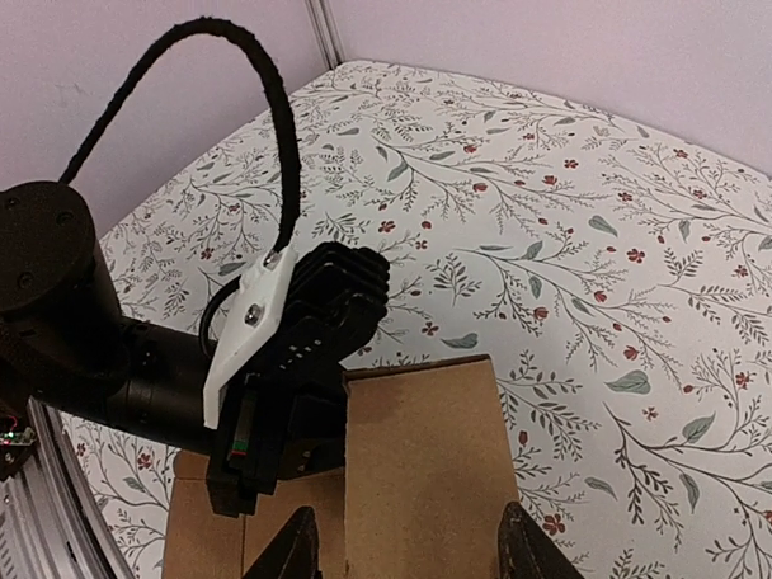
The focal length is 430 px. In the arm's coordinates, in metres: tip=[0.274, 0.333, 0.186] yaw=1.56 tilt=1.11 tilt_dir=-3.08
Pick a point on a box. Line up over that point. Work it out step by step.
Box: at (409, 519)
Spot straight below the gripper: (422, 542)
Gap right in the picture ≈ -0.004 m
Gap up in the picture ≈ 0.008 m
Picture right, in the arm's axes = (cos(yaw), sin(yaw)) = (cos(1.56), sin(1.56)) = (0.011, 1.000)
Picture up, in the arm's axes = (-sin(yaw), cos(yaw)) = (-1.000, 0.011)
Move = gap right · picture right + gap up · picture up = -0.004 · (0.011, 1.000) + 0.008 · (-1.000, 0.011) = (-0.008, -0.004) m
New position = tip + move = (0.274, 0.333) + (-0.008, -0.004) = (0.266, 0.329) m
Length of the move = √((-0.008)² + (-0.004)²) = 0.009 m
Lined up before the move (within 0.02 m)? 0.009 < 0.02, so yes
